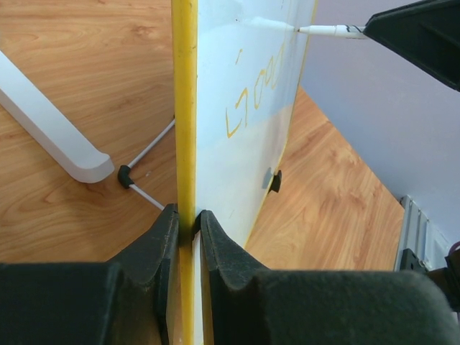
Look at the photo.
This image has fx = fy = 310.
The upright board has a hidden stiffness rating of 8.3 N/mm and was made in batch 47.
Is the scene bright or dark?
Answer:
The scene is brightly and fairly evenly lit.
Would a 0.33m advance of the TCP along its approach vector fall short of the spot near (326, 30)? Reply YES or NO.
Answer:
NO.
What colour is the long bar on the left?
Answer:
White
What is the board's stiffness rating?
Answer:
The board's stiffness rating is 8.3 N/mm.
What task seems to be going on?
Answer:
One gripper seems to be holding a board while a thin white tool is brought to its marked surface.
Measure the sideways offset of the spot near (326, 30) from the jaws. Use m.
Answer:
Right by 0.11m.
